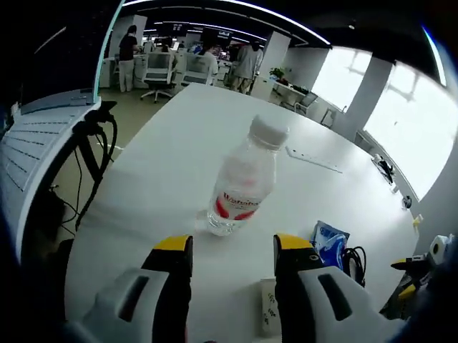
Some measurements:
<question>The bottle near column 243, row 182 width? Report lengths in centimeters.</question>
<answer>~5.4 centimeters</answer>
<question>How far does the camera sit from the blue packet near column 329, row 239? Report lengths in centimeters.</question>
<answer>~20.5 centimeters</answer>
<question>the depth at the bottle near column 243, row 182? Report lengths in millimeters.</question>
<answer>~132 millimeters</answer>
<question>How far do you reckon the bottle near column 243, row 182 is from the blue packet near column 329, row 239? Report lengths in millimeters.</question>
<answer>~208 millimeters</answer>
